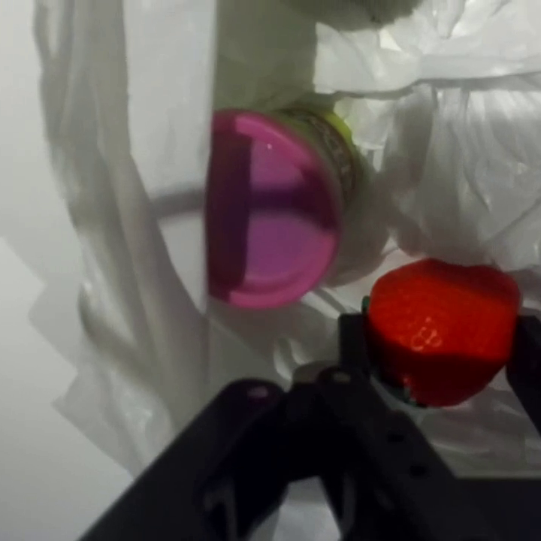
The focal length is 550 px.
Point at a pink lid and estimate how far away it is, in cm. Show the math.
Position in the image: (272, 205)
Opposite edges: (270, 307), (275, 121)
Span in the image = √((275 − 270)² + (307 − 121)²) = 186 px
True span ≈ 4.5 cm
Depth = focal length × true span ÷ span in the image = 550 × 4.5 ÷ 186 = 13.3 cm
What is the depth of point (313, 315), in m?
0.19
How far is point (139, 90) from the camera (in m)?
0.10
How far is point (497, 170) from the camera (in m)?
0.16
